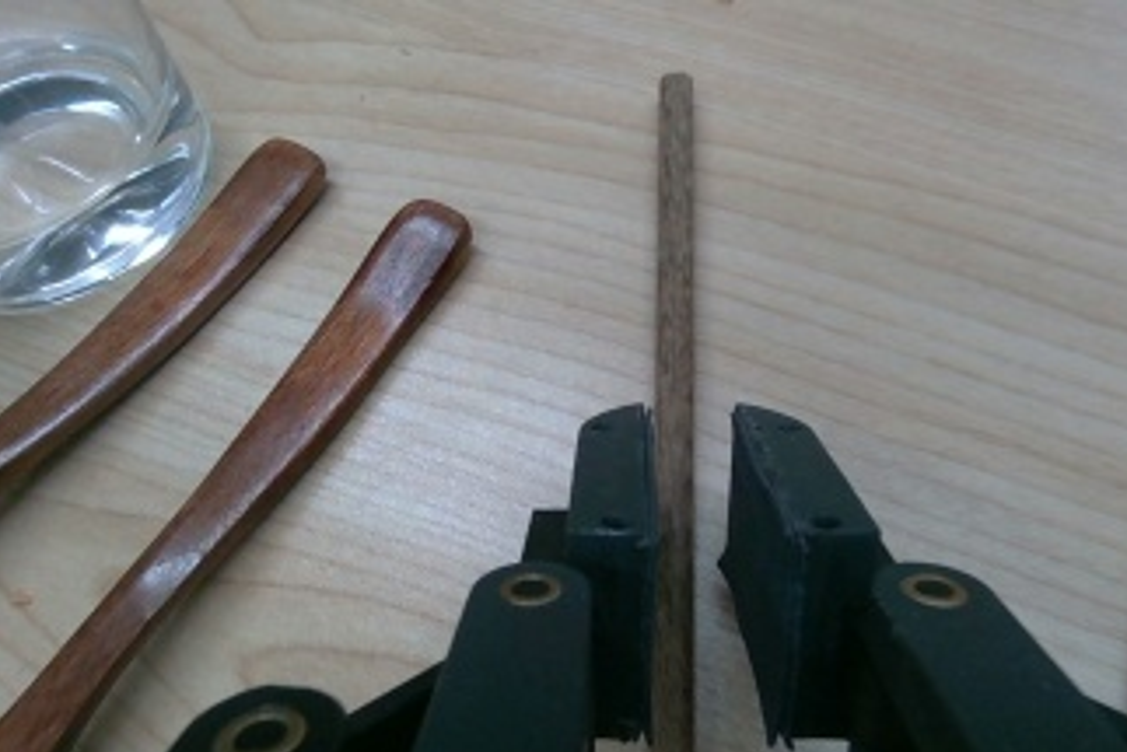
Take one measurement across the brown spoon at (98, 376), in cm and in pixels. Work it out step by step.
Physical size ~ 1.2 cm
Edges: (72, 349), (119, 397)
Size in pixels = sqrt((119 - 72)**2 + (397 - 349)**2) = 67 px
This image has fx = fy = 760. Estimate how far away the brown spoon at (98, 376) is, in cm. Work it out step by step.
Depth = focal length * physical size / size in pixels = 760 * 1.2 / 67 = 13.6 cm
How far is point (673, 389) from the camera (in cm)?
12.6
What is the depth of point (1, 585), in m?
0.121
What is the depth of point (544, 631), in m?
0.064
